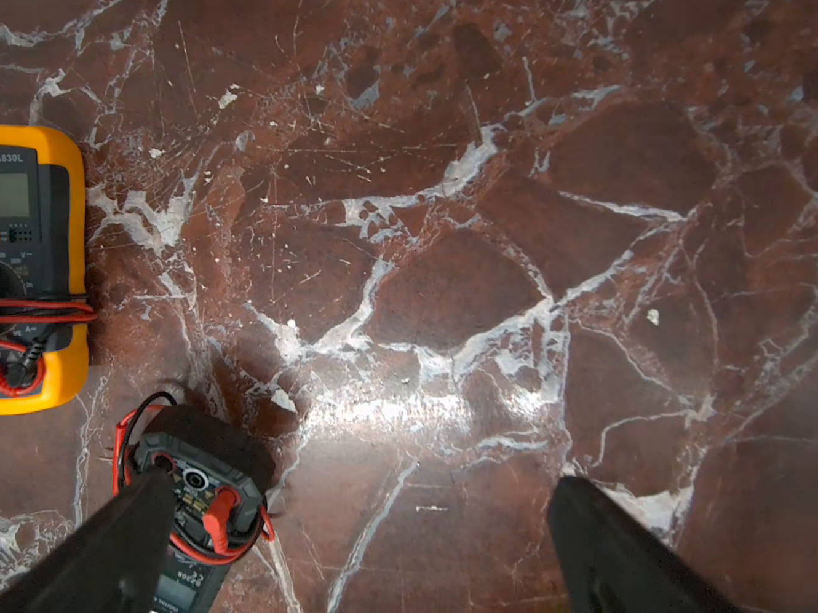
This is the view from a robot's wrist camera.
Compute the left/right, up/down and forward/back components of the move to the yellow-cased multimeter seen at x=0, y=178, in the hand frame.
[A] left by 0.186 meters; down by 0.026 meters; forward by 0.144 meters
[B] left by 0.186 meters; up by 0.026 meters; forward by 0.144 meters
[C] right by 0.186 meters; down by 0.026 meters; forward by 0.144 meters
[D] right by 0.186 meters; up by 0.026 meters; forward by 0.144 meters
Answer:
B
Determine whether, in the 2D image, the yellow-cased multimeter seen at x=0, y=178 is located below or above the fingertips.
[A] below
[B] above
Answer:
B
